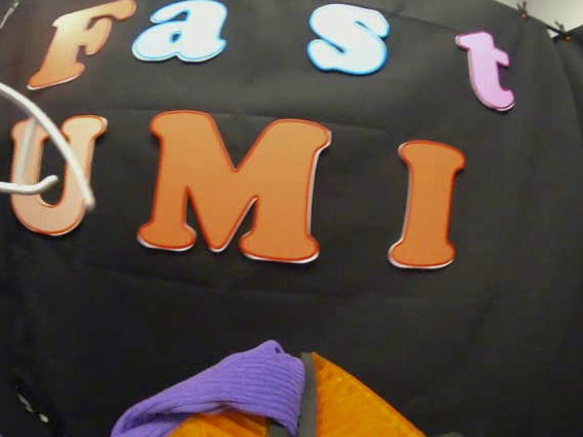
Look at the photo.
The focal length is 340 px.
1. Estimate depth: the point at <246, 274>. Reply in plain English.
The camera is separated from the point at <246, 274> by 64.2 cm.
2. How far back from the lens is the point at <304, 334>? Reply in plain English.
Along the camera's viewing axis, the point at <304, 334> is 64.1 cm out.
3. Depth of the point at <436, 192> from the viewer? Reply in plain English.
The distance from the camera to the point at <436, 192> is 69.3 cm.
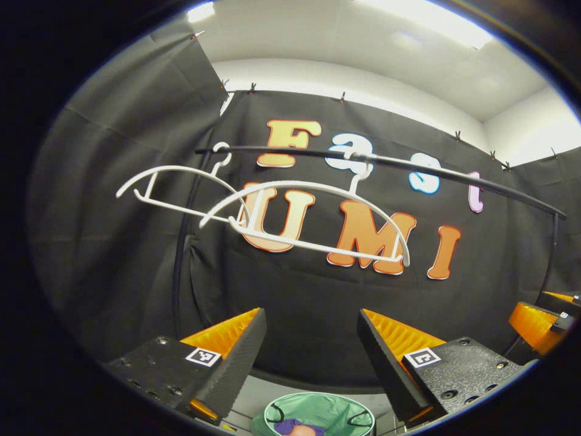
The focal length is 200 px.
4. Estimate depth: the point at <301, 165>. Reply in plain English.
The camera is separated from the point at <301, 165> by 83.4 cm.
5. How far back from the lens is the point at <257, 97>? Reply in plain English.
Along the camera's viewing axis, the point at <257, 97> is 93.5 cm out.
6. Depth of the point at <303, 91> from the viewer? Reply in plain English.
The distance from the camera to the point at <303, 91> is 93.2 cm.
